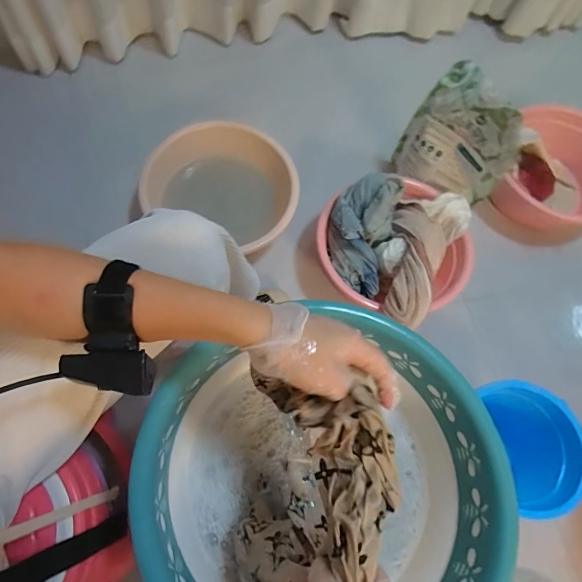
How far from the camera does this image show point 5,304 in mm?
251

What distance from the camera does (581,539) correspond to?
2.882 ft

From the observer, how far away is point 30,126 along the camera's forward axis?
97.8 cm

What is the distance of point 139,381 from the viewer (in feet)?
0.911

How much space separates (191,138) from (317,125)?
1.582 ft

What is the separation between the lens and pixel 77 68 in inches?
37.59

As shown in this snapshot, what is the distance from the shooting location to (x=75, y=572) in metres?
0.415

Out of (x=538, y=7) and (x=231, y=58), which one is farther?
(x=538, y=7)

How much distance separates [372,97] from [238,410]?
112.1 cm

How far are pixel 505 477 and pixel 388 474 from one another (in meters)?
0.176

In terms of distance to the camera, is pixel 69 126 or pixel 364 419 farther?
pixel 69 126

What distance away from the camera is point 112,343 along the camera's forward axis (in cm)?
28.5

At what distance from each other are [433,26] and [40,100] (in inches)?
43.17

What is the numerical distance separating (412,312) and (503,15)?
3.463ft

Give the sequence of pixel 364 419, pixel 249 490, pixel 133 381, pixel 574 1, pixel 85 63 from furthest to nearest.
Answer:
pixel 574 1
pixel 85 63
pixel 249 490
pixel 364 419
pixel 133 381

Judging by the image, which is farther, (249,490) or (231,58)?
(231,58)

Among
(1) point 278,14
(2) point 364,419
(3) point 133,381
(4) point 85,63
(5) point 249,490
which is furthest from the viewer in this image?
(1) point 278,14

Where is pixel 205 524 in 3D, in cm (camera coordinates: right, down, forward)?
(-10.1, 26.9, 42.5)

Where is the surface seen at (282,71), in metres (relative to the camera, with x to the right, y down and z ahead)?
(-0.037, -0.609, 1.131)

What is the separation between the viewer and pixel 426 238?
2.624 ft

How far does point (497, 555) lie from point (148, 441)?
352 mm

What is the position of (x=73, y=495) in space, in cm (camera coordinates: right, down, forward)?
(-27.2, 25.6, 43.9)

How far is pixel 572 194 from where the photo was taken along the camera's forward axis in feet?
3.402
